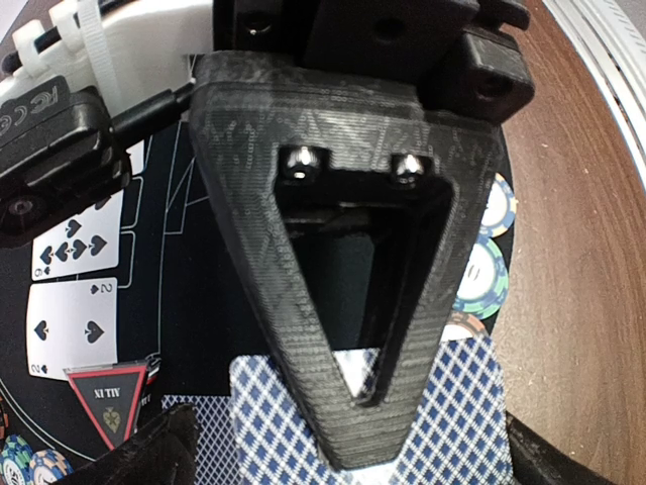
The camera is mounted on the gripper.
**Question:** Is the red triangle marker at [108, 389] on the gripper's right or left side? Tell me briefly.
**Answer:** Going by the photo, left.

**Question:** How far should the end effector advance along its axis to be level with the red triangle marker at [108, 389] (mm)? Tell me briefly.
**Answer:** Close to 36 mm.

